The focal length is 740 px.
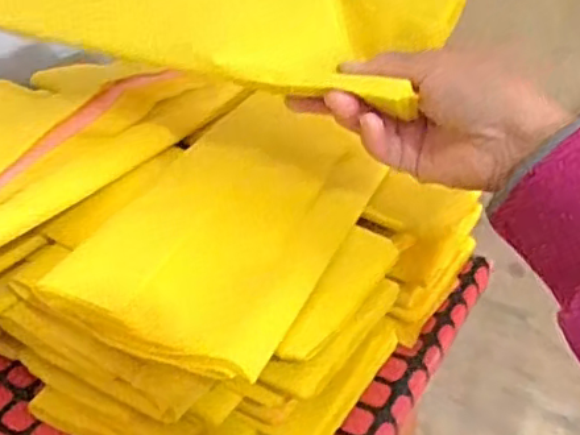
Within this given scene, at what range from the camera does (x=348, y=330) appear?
0.41m

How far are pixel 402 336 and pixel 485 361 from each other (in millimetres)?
475

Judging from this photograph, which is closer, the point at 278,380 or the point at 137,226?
the point at 278,380

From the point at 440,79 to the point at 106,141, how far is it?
22.9 cm

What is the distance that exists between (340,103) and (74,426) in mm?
248

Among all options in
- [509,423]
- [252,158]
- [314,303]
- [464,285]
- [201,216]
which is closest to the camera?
[314,303]

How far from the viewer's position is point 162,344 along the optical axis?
0.36m

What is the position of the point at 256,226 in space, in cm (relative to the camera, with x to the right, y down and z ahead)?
(-2.0, 0.5, 43.7)

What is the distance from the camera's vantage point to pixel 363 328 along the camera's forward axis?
0.42 m

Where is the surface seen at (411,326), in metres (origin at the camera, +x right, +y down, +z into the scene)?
(0.084, 0.075, 0.513)

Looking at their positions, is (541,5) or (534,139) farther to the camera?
(541,5)

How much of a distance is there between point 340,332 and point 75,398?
0.16 metres

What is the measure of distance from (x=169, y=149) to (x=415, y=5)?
0.629 ft

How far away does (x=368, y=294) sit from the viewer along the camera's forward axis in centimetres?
42.3

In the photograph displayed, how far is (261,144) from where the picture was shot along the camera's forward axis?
504mm

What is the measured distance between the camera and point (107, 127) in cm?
49.9

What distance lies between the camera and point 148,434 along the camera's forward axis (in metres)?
0.40

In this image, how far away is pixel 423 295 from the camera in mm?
514

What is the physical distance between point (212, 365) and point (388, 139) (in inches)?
6.38

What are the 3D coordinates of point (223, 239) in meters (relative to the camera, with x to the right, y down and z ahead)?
(-0.039, 0.013, 0.429)

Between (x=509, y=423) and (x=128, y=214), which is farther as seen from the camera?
(x=509, y=423)

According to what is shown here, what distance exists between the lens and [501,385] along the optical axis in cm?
93.8

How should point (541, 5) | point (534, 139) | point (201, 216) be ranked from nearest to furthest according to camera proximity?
1. point (534, 139)
2. point (201, 216)
3. point (541, 5)
